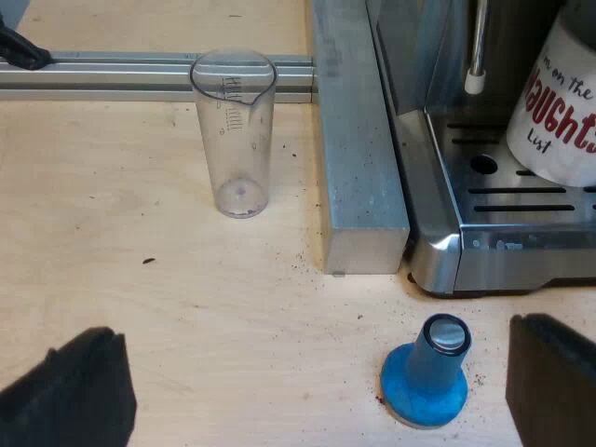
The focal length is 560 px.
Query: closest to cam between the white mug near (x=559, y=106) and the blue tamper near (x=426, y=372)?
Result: The blue tamper.
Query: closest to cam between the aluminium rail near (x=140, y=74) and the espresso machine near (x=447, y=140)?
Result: The espresso machine.
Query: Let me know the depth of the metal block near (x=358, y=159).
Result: 38 centimetres.
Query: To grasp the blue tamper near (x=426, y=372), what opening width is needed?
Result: 5 centimetres.
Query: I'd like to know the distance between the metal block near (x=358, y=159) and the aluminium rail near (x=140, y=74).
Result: 21 centimetres.
